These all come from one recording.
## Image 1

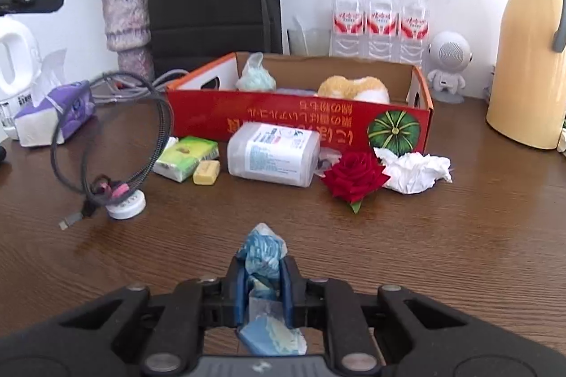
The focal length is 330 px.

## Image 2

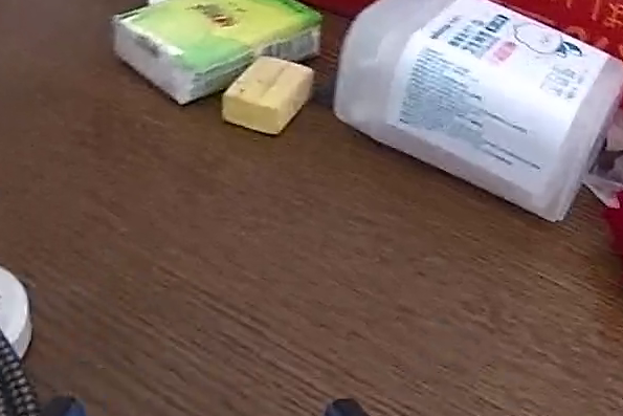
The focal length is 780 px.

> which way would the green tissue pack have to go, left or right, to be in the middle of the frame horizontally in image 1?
right
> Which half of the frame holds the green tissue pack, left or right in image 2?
left
